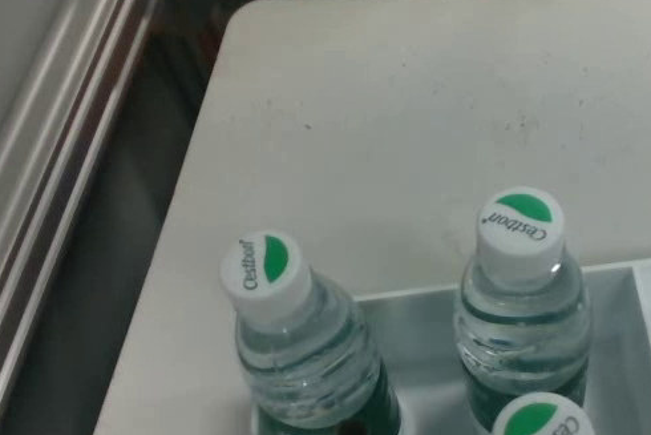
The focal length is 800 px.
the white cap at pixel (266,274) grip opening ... 3.0 centimeters
